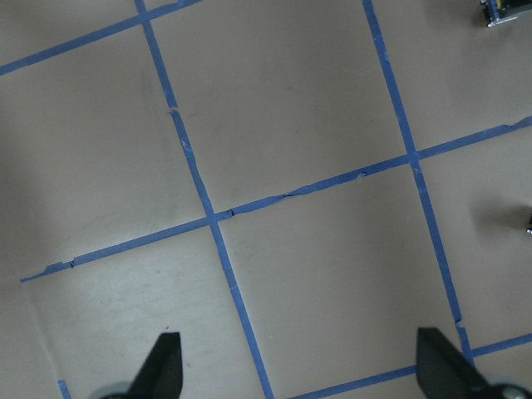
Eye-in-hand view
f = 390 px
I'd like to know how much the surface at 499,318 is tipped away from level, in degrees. 0 deg
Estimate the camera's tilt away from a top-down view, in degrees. 7 deg
